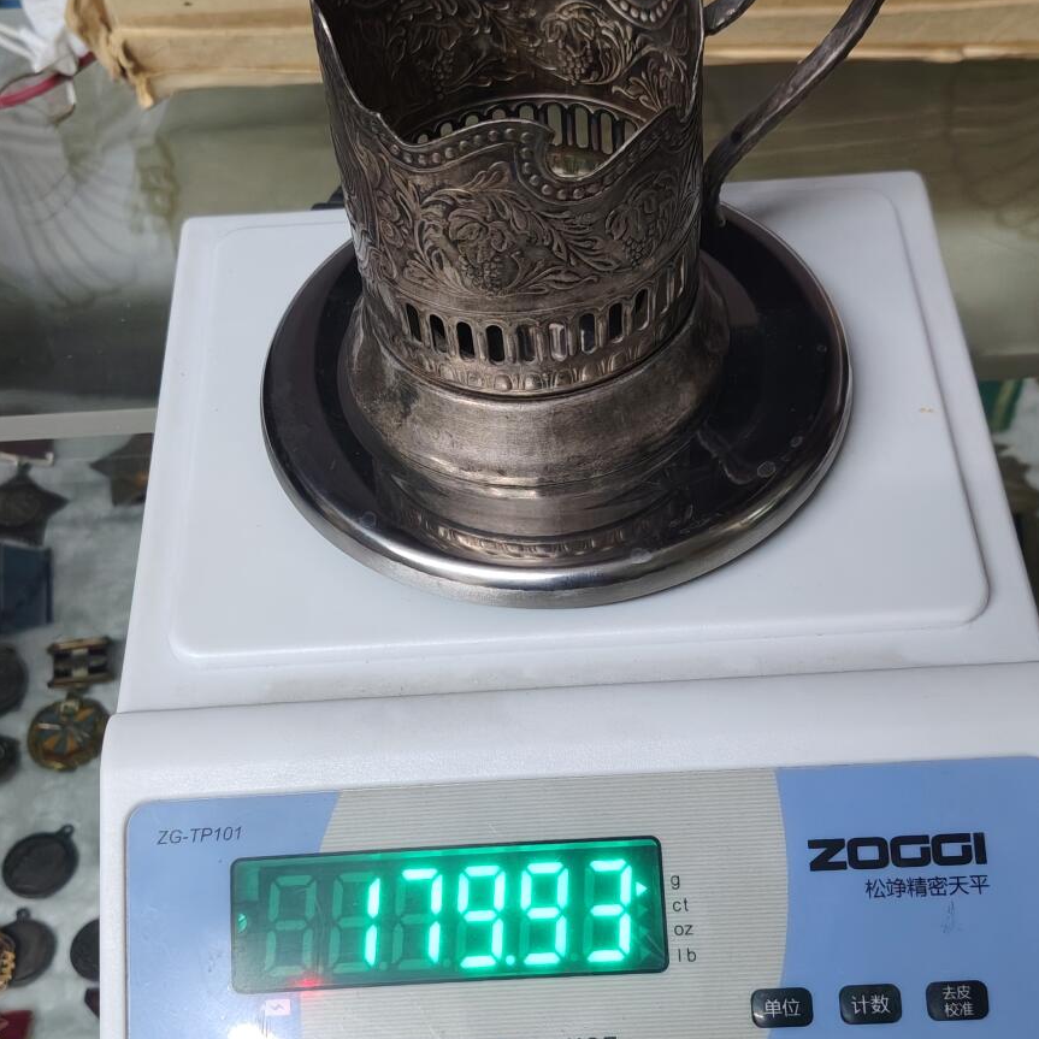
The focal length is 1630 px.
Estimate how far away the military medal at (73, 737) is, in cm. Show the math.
Edges: (27, 731), (104, 731)
True size ~ 3.4 cm
Size in the image = 104 - 27 = 77 px
Distance from the camera = focal length * true size / size in the image = 1630 * 3.4 / 77 = 72.0 cm
